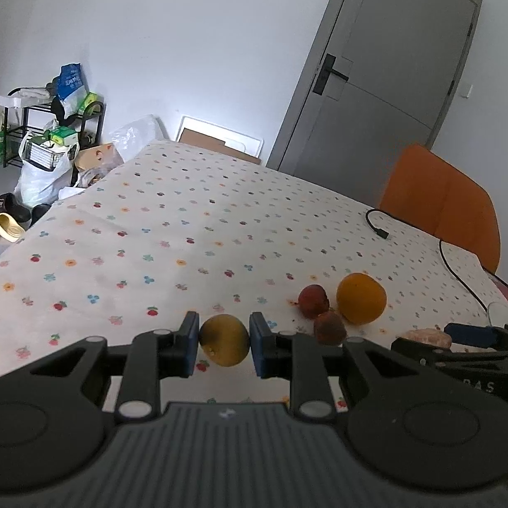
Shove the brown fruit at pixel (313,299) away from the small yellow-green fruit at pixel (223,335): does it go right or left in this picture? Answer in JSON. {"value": "right"}
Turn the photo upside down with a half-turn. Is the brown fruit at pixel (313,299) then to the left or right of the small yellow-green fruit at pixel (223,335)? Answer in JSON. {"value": "left"}
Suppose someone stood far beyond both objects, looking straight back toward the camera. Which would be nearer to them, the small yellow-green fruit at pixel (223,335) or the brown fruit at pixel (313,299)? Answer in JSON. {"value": "the brown fruit"}
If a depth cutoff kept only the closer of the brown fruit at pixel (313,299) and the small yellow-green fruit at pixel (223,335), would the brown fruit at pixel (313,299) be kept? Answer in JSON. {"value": "no"}
